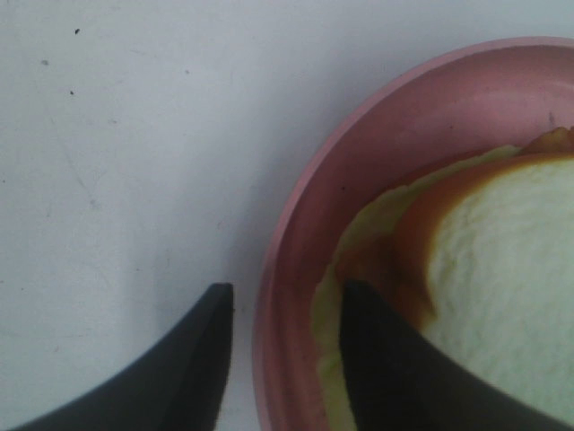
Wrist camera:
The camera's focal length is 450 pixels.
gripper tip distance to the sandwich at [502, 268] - 6.7 cm
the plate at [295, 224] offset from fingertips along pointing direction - 4.1 cm
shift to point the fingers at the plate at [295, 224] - right by 0.3 cm, up by 0.8 cm
